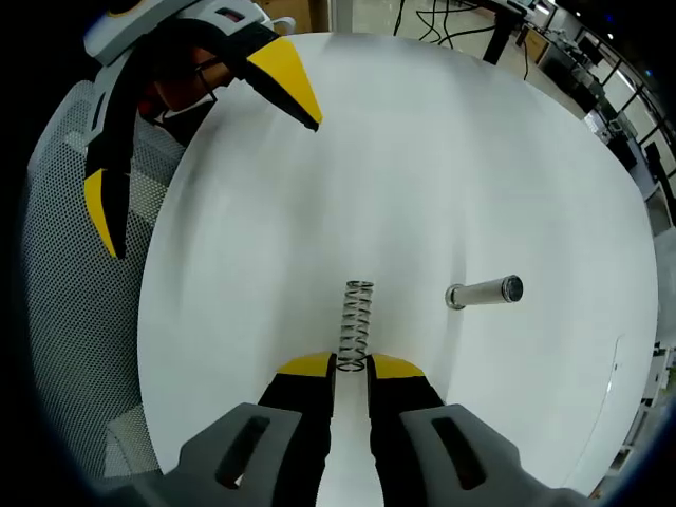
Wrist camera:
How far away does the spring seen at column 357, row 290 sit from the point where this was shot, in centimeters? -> 12.7
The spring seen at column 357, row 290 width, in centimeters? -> 1.5
